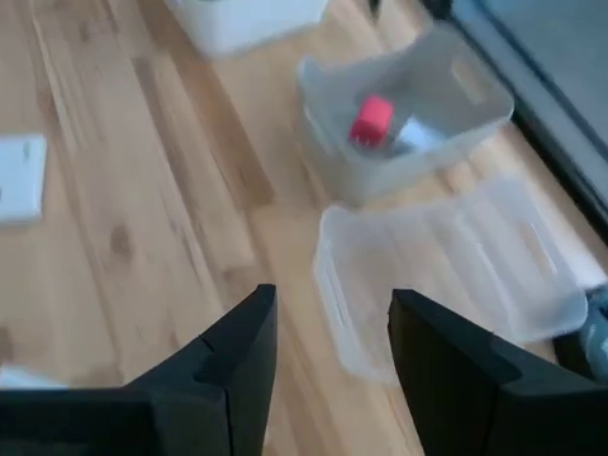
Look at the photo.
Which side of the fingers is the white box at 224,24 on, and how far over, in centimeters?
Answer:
Left 9.4 cm
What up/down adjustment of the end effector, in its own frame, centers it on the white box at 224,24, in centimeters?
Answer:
Up 10.8 cm
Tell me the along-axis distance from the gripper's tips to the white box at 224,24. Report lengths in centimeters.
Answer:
40.5 cm
